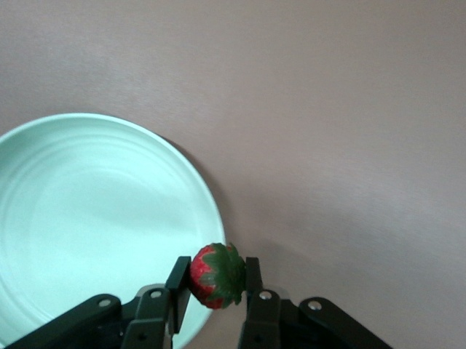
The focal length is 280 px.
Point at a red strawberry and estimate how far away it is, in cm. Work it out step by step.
Location: (216, 275)
Opposite edges: (217, 243), (217, 309)
Size in the image = 309 − 243 = 66 px
True size ≈ 3.2 cm
Depth = focal length × true size / size in the image = 280 × 3.2 / 66 = 13.6 cm
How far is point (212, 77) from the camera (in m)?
0.217
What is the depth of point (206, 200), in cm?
20.3
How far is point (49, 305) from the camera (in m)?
0.225
